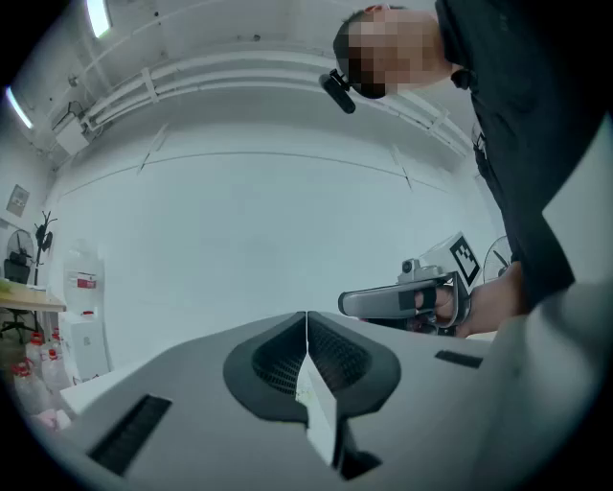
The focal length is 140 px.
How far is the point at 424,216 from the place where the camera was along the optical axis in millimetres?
1062

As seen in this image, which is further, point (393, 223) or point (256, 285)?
point (393, 223)

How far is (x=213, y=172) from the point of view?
31.92 inches

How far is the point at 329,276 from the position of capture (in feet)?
2.496

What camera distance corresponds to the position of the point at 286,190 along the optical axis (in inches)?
34.05

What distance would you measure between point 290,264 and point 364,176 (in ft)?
2.883

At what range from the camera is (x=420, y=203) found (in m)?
1.095

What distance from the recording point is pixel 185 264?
64.1 cm

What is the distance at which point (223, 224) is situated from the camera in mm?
737

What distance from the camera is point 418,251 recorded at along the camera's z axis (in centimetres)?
93.3

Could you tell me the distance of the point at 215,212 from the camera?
2.446ft

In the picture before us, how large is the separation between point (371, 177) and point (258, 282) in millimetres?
1107

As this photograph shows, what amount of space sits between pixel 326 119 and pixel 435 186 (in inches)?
55.60

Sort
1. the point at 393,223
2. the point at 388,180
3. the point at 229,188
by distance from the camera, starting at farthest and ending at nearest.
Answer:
the point at 388,180 > the point at 393,223 > the point at 229,188

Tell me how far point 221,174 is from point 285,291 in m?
0.841

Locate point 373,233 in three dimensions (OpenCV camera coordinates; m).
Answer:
(0.435, -0.073, 0.893)

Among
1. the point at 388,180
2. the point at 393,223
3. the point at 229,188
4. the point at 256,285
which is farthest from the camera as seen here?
the point at 388,180

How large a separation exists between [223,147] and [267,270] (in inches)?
38.68

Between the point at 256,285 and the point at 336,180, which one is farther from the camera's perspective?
the point at 336,180

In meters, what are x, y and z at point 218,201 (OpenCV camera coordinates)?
(-0.522, -0.256, 0.767)

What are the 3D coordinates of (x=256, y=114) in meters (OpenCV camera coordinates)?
(-0.480, -1.246, 1.063)

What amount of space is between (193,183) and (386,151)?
5.649ft

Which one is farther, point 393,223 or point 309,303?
point 393,223
